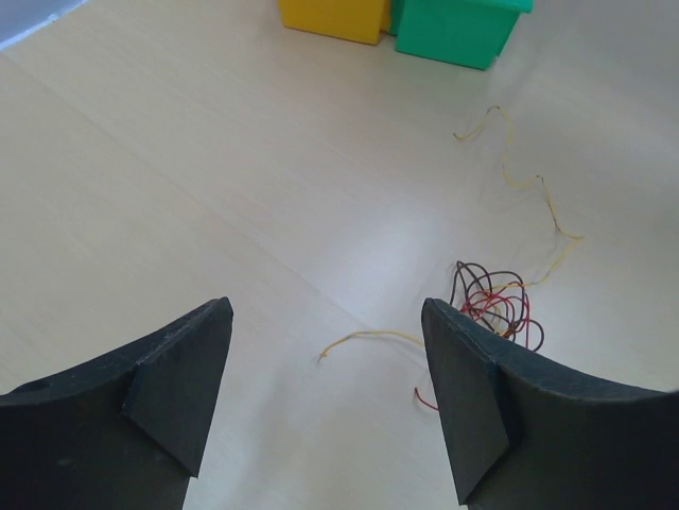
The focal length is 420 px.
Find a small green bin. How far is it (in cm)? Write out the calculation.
Location: (463, 32)
Opposite edges: (398, 35), (509, 35)
Apparent size = 509 − 398 = 111 px
True size ≈ 10.9 cm
Distance = focal length × true size ÷ apparent size = 420 × 10.9 ÷ 111 = 41.2 cm
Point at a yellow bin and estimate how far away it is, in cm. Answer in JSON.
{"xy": [354, 20], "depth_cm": 39.9}
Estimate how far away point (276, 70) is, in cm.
41.1
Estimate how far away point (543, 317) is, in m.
0.33
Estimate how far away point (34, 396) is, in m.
0.07
